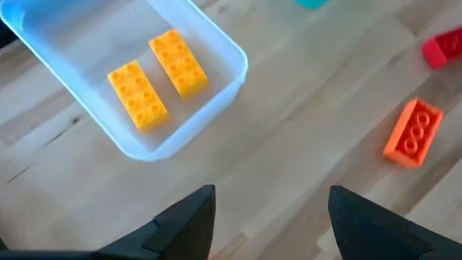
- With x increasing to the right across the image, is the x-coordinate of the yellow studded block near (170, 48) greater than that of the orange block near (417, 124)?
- No.
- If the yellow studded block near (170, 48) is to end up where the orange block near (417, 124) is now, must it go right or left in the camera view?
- Right.
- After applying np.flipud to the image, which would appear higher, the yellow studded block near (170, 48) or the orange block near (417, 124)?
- The orange block.
